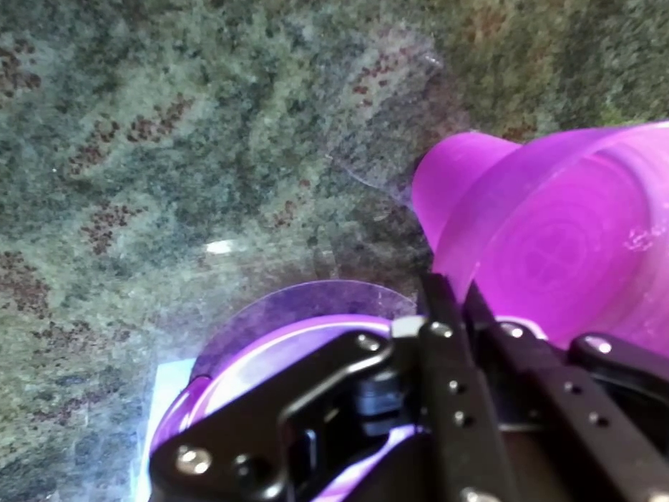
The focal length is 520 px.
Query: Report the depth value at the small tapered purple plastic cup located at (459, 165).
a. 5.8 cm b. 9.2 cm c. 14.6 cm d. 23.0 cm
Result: d. 23.0 cm
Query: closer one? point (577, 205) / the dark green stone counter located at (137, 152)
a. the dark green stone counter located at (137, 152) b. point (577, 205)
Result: b. point (577, 205)
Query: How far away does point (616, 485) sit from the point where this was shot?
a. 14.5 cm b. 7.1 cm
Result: b. 7.1 cm
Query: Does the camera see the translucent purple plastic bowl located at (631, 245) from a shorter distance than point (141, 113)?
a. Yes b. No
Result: a. Yes
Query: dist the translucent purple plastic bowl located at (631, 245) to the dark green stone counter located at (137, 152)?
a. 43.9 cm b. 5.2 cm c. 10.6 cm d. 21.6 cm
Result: d. 21.6 cm
